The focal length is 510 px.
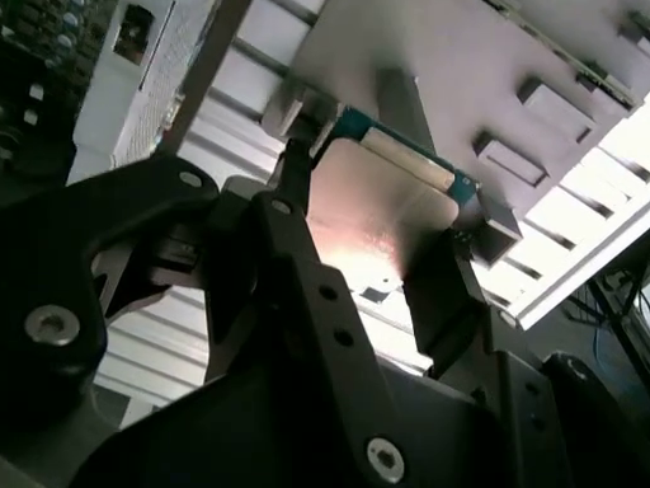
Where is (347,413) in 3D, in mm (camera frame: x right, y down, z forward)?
(3, 22, 65)

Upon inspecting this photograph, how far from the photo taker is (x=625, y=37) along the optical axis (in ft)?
1.03

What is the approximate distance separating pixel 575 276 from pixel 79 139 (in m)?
0.42

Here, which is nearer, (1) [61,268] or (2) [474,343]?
(1) [61,268]

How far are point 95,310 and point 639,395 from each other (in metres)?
2.20

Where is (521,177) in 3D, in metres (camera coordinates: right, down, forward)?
(0.146, -0.049, 0.372)

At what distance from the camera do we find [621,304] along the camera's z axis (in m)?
1.32

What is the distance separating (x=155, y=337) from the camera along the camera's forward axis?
0.52 m

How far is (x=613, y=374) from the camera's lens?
1737mm

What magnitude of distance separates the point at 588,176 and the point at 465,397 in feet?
1.18

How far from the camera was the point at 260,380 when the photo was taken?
75 millimetres

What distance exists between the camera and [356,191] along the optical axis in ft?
0.46

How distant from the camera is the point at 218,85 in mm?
357

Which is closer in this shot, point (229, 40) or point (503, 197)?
point (229, 40)

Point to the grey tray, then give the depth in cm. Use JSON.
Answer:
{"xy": [458, 33], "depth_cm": 32.5}

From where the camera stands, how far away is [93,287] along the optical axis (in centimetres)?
7.3

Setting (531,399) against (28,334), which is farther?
(531,399)

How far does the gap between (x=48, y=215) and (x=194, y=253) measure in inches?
1.22
